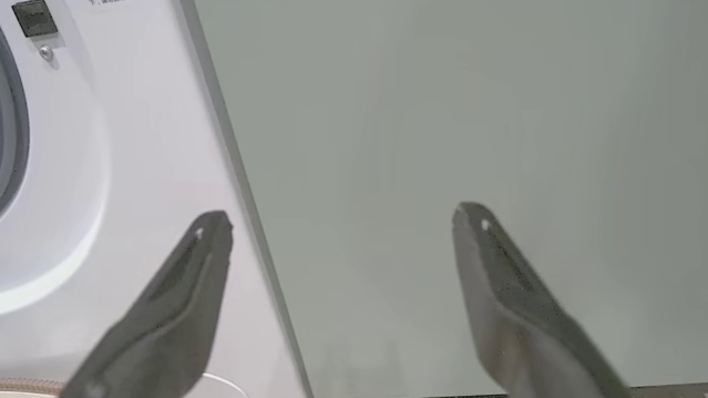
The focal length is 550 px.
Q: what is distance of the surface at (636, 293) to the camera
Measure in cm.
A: 43 centimeters
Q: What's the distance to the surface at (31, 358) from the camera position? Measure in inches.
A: 20 inches
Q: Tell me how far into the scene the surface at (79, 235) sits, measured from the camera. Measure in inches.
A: 17 inches
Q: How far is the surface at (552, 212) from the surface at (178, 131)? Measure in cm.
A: 26 centimeters
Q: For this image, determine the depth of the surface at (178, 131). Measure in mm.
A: 346 millimeters
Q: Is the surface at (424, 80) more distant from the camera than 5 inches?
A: yep
